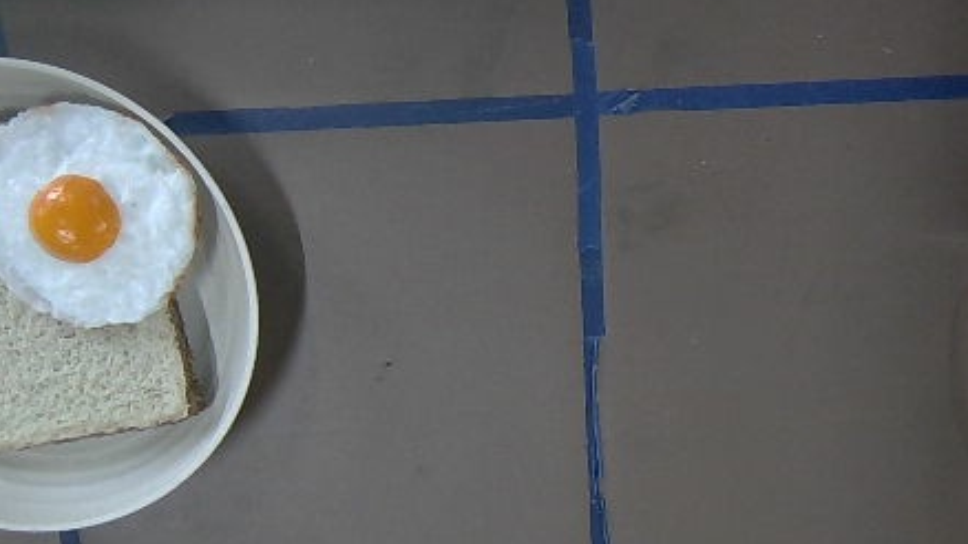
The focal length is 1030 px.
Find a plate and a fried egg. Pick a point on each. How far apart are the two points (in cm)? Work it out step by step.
Plate: pixel (80, 480), depth ≈ 45.2 cm
Fried egg: pixel (80, 204), depth ≈ 40.9 cm
Difference in the image plane ≈ 11.8 cm
Depth difference = 45.2 - 40.9 = 4.3 cm
Straight-line distance = √(difference in the image plane² + depth difference²) = √(11.8² + 4.3²) = 12.6 cm
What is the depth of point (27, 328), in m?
0.43
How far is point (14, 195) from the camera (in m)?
0.41
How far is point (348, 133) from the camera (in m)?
0.44
